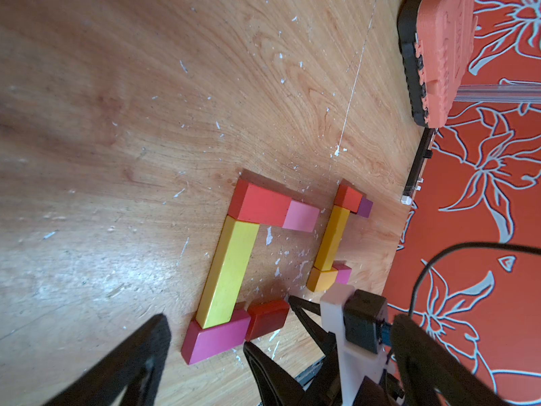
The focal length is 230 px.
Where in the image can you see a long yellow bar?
(229,270)

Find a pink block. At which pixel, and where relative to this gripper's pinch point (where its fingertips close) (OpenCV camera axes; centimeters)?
(302, 218), offset (3.2, -3.2, 15.5)

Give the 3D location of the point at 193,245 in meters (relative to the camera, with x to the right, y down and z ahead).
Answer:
(-0.059, 0.030, 0.179)

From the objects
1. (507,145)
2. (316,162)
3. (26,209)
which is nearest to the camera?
(26,209)

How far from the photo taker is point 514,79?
585 millimetres

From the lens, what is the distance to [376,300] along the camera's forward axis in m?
0.190

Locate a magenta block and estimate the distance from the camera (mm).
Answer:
(214,338), 204 mm

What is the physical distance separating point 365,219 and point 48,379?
1.423 ft

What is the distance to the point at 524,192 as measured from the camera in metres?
0.590

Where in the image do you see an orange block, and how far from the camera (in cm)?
(321, 279), 33.0 cm

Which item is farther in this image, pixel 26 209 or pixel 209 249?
pixel 209 249

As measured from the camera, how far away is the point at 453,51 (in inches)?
13.86

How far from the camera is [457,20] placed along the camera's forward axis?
32.6 cm

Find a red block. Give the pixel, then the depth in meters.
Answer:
[347,197], 0.318 meters

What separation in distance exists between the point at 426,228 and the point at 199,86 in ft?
2.687

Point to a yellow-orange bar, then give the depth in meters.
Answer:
[331,239], 0.323 meters

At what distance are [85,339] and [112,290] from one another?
0.030 meters

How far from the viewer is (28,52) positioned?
0.317 ft

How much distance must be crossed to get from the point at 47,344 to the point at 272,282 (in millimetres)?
186

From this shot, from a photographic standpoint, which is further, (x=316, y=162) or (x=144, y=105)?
(x=316, y=162)

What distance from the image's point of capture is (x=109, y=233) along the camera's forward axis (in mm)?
137

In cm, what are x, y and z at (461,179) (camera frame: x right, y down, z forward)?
(59.3, -6.9, 68.2)

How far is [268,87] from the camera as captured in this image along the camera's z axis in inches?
7.39
